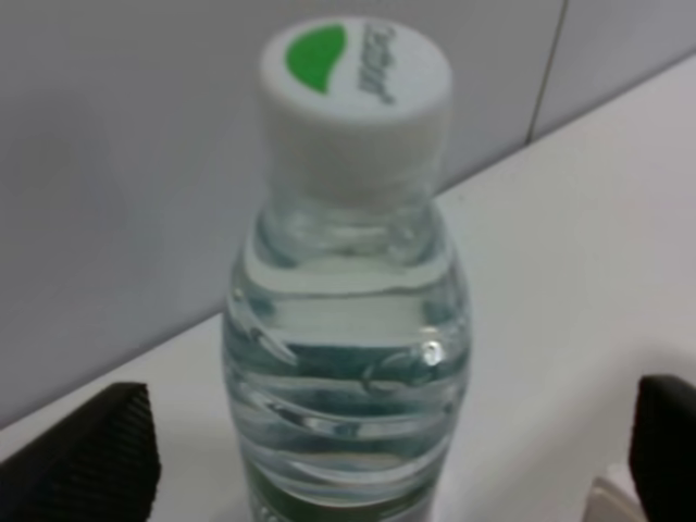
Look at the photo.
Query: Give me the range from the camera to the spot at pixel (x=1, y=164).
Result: 213 mm
